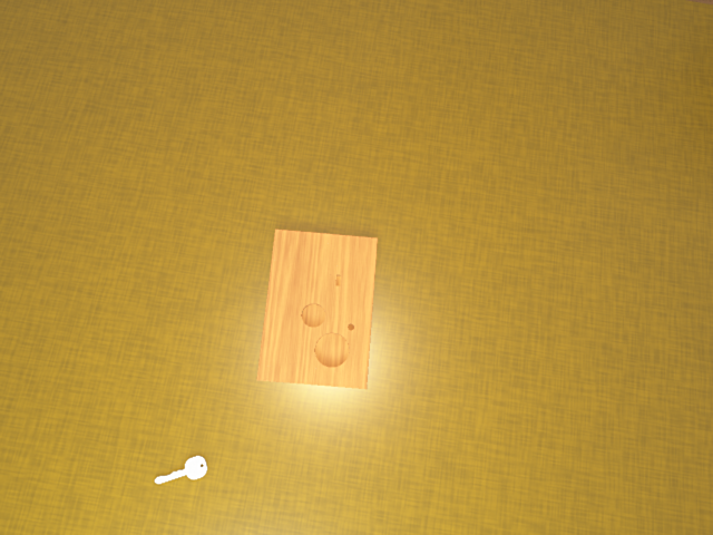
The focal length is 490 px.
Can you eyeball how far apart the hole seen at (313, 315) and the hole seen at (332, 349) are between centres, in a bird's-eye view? 1.7 in
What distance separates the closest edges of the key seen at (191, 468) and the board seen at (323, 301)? 3.8 in
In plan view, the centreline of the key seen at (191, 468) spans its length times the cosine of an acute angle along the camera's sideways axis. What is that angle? 18°
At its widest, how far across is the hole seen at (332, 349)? 1.5 in
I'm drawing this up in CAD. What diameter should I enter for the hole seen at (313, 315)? 1.1 in
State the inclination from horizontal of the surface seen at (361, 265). 0°
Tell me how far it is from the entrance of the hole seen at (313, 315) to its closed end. 0.2 in
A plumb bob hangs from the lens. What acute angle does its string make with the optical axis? 14°
